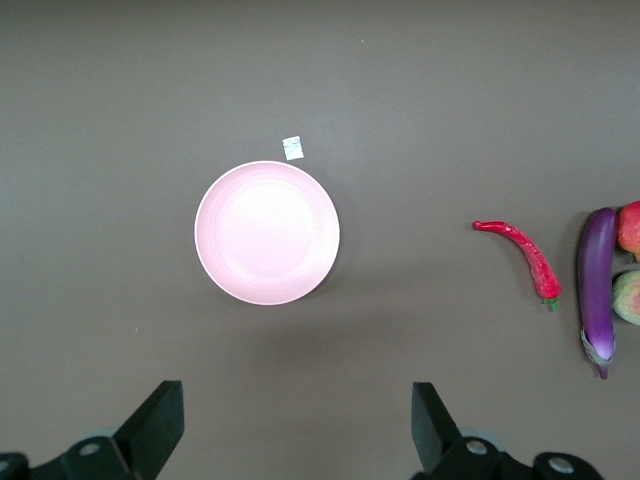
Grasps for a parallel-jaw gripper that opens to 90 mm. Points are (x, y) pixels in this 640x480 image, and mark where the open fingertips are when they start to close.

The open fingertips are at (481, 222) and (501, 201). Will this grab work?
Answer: No

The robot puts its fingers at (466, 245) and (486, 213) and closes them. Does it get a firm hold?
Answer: No

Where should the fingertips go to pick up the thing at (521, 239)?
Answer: [[517, 261], [538, 242]]

